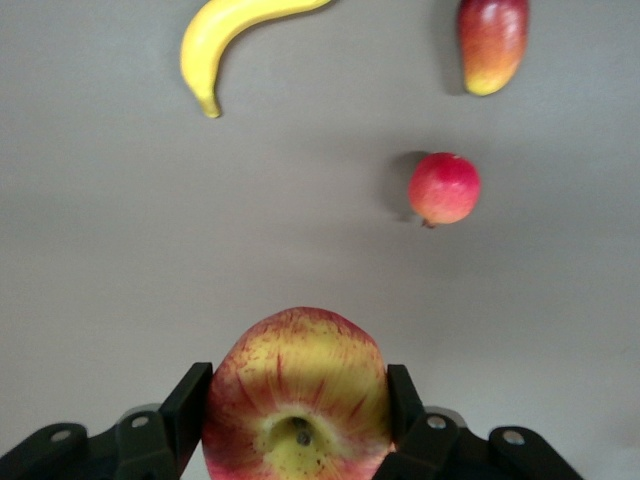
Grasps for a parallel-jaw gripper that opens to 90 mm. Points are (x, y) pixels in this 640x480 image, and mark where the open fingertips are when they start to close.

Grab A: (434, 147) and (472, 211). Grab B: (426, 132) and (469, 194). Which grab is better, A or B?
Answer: A

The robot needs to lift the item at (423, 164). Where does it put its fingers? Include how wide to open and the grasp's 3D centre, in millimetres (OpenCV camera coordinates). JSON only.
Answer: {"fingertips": [[417, 219], [469, 155]], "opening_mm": 90, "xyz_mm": [135, -63, 437]}

